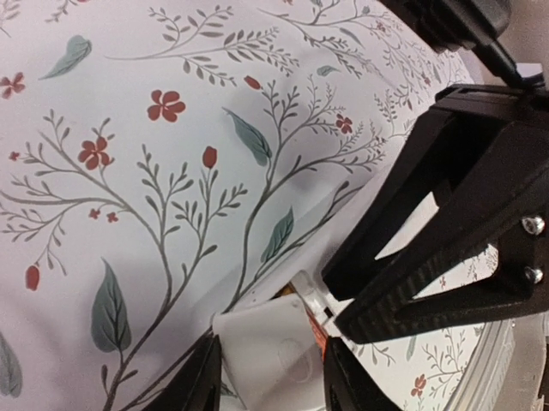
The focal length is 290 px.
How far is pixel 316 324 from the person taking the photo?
0.362 ft

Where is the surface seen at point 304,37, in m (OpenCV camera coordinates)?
(0.021, -0.108, 0.172)

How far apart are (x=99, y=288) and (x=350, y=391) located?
84mm

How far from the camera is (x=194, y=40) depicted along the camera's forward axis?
0.416ft

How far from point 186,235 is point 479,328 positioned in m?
0.290

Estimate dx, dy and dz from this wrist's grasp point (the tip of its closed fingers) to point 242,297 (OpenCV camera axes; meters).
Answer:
(-0.012, -0.014, 0.019)

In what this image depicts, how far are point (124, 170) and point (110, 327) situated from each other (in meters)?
0.056

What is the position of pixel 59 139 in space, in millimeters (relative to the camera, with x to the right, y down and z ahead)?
(-78, -23, 87)

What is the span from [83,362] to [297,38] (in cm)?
20.0

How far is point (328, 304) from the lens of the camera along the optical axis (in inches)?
4.58

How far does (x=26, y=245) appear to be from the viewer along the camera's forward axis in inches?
2.90

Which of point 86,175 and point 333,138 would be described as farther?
point 333,138

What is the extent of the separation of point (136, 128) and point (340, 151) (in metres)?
0.108

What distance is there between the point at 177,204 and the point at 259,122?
5.7 centimetres

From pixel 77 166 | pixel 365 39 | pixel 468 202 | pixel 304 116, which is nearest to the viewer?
pixel 468 202

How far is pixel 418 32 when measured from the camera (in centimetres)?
7.2

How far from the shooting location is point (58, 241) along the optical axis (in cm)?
8.0

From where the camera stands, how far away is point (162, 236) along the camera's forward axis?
101 millimetres

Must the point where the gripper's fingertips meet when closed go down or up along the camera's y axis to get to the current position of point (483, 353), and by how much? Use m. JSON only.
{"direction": "down", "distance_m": 0.107}

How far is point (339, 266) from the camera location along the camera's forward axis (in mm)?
102

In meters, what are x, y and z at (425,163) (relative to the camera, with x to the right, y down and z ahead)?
(0.054, -0.013, 0.092)

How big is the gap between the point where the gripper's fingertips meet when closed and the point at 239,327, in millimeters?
15

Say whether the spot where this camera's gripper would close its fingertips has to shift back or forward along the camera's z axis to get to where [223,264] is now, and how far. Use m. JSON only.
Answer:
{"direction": "forward", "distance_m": 0.018}

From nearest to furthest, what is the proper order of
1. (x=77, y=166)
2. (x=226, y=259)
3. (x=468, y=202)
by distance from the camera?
(x=468, y=202) < (x=77, y=166) < (x=226, y=259)

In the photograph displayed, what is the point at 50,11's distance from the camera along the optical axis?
0.089 metres

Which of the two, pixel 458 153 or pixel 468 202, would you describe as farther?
pixel 458 153

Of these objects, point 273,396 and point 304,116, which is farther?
point 304,116
